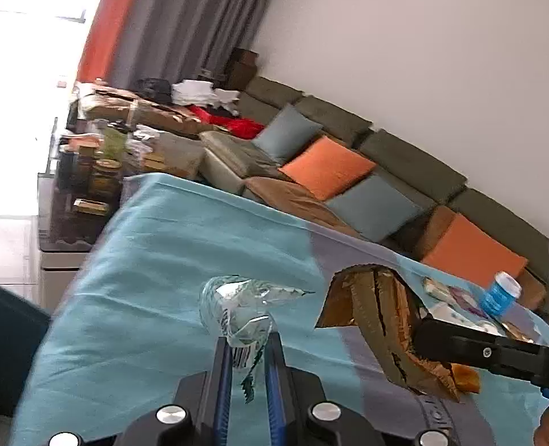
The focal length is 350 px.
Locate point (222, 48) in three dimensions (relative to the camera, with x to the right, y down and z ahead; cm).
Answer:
(-54.2, -196.8, 357.1)

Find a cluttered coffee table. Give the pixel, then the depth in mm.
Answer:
[93,173], 1005 mm

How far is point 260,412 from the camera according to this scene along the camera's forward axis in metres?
0.204

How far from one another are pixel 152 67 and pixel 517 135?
3360mm

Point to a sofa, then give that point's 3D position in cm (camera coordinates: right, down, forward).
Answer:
(412,165), at (81.1, -34.3, 192.8)

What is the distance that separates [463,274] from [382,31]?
196.0cm

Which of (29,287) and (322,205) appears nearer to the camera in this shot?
(29,287)

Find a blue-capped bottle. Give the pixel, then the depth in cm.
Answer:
(501, 292), 54.0 cm

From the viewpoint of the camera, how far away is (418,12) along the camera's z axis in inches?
82.50

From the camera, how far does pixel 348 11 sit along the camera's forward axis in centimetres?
261.9

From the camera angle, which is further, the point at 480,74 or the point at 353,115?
the point at 353,115

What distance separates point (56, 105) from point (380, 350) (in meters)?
3.919

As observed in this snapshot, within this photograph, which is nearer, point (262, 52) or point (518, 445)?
point (518, 445)

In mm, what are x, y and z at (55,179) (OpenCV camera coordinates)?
(-759, -167, 1046)

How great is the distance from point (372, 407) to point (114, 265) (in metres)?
0.248

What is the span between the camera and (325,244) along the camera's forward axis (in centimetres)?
49.1

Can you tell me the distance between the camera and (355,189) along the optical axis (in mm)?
1921

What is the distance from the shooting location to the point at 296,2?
315.9cm

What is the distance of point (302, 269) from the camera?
411 mm

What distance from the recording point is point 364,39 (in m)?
2.484

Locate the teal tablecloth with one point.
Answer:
(150, 299)
